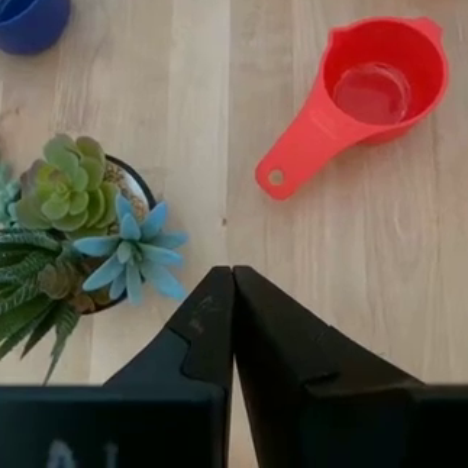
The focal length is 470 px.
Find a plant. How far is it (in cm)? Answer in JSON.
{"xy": [138, 251], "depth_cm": 25.3}
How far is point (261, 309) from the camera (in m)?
0.082
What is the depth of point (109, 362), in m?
0.327
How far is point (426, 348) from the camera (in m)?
0.294
